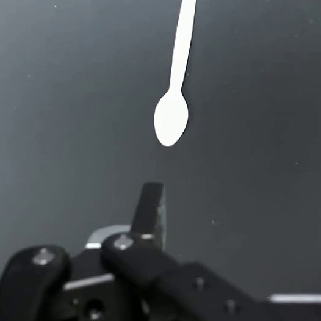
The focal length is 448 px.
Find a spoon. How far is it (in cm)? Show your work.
Pixel: (171, 117)
Endpoints: (164, 145), (194, 19)
Apparent size = √((194 - 164)² + (145 - 19)²) = 130 px
True size ≈ 12.6 cm
Distance from the camera = focal length · true size / apparent size = 448 · 12.6 / 130 = 43.4 cm
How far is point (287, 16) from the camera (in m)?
0.40
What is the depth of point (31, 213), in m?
0.48
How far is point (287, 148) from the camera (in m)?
0.46
